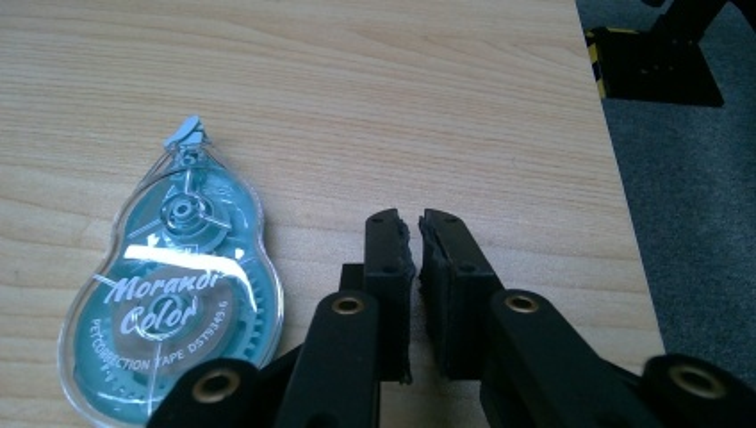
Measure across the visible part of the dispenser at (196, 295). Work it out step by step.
Real size ≈ 5.3 cm
Edge pixels: (108, 251), (279, 338)
Apparent size = √((279 - 108)² + (338 - 251)²) = 192 px
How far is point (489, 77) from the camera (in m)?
0.165
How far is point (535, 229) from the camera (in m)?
0.125
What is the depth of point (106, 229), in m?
0.124
